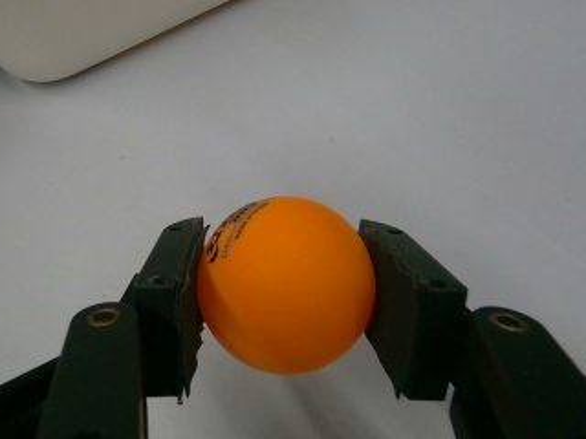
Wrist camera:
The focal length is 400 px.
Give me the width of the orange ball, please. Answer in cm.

roughly 3.6cm

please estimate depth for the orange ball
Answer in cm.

roughly 7.5cm

